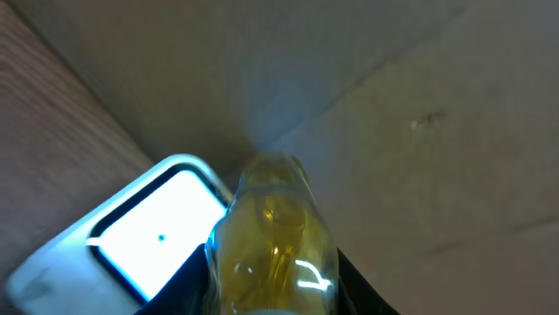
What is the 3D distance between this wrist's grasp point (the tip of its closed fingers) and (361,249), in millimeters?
172

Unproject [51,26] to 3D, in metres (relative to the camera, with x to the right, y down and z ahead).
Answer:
(-0.215, -0.124, 0.268)

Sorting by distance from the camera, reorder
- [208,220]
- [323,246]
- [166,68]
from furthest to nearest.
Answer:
[166,68]
[208,220]
[323,246]

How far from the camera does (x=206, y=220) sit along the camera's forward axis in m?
0.191

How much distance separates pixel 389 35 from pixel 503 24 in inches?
2.11

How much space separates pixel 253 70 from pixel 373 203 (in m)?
0.135

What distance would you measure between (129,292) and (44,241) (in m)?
0.088

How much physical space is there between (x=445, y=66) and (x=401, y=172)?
0.243 ft

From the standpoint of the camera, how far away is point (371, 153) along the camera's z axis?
20.0 centimetres

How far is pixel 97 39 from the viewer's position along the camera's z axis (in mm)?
259

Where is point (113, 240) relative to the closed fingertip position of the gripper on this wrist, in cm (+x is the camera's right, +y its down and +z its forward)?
(-9.3, 1.3, 6.5)

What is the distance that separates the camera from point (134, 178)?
0.257 meters

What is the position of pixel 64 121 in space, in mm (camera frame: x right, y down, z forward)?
(-180, -30, 238)

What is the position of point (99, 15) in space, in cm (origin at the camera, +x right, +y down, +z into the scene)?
(-15.6, -12.3, 24.5)

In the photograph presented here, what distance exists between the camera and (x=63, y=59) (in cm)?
26.2

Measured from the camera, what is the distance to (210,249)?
89 millimetres

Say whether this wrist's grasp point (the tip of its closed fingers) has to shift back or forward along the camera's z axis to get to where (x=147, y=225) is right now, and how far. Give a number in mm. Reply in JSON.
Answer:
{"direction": "forward", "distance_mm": 77}

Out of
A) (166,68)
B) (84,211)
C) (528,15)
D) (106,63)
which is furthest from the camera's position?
(106,63)

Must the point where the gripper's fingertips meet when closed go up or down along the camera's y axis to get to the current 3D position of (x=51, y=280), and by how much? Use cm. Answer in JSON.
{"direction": "down", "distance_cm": 3.0}

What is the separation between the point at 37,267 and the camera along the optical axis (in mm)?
146

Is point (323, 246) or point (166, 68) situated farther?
point (166, 68)

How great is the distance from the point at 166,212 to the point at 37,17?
0.788 ft

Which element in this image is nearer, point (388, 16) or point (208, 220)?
point (388, 16)

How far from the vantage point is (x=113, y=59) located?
261mm

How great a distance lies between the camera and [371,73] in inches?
6.93

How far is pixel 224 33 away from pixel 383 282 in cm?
24.4

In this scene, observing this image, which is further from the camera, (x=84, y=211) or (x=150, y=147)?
(x=150, y=147)
